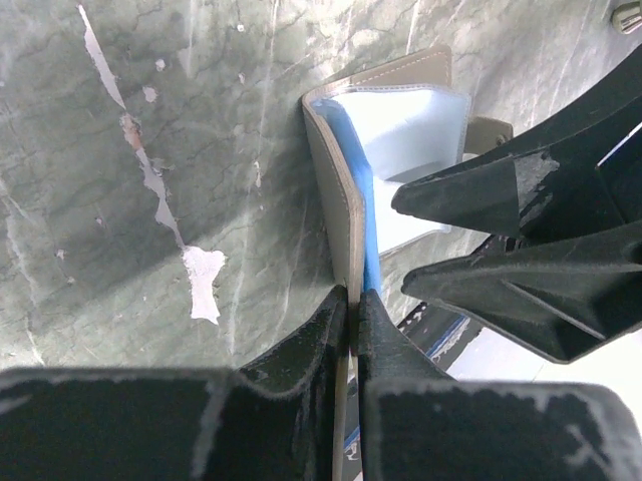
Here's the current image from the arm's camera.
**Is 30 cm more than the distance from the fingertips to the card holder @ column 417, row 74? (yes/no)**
Yes

